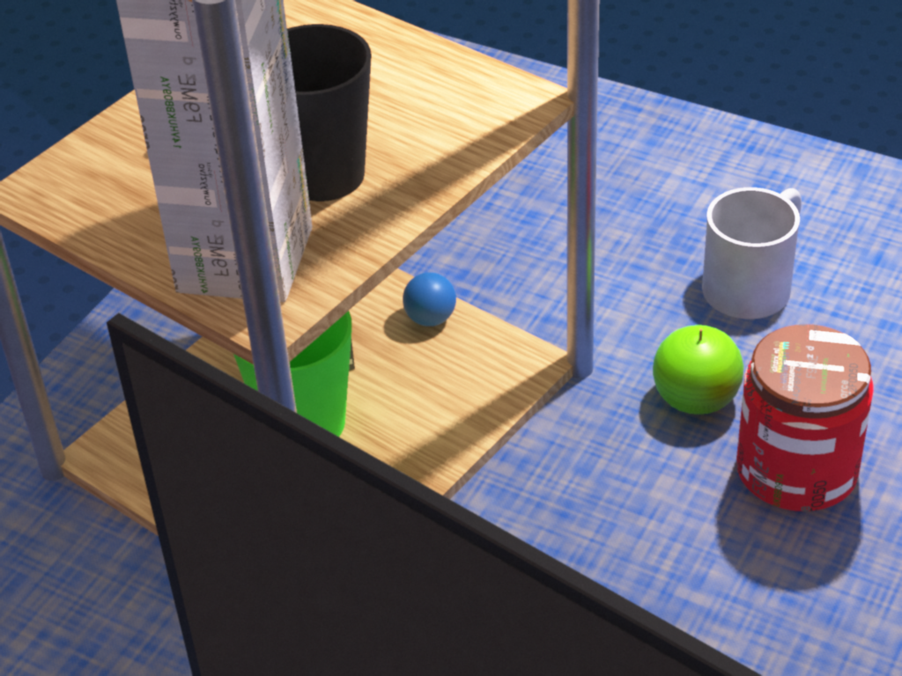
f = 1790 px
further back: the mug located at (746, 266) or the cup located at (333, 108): mug
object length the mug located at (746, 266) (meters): 0.1
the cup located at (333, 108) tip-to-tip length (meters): 0.1
